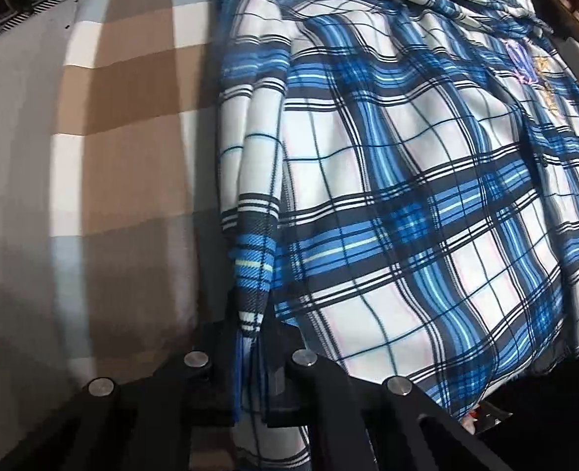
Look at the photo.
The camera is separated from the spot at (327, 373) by 7.5 cm.
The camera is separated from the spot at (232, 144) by 10.2 cm.
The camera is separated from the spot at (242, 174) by 9.8 cm.
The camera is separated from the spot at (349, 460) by 4.7 cm.
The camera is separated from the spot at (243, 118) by 10.2 cm.
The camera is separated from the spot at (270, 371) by 7.7 cm.
